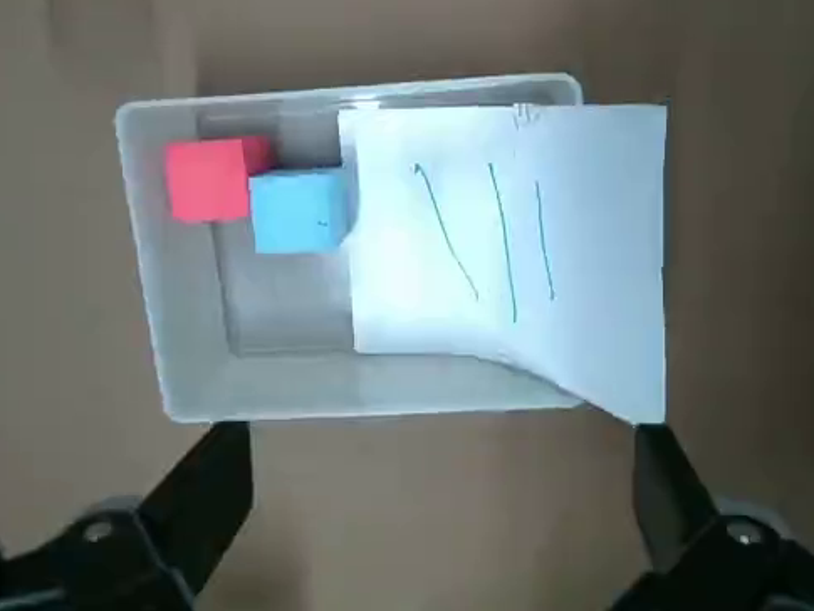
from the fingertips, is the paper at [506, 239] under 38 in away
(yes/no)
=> Yes.
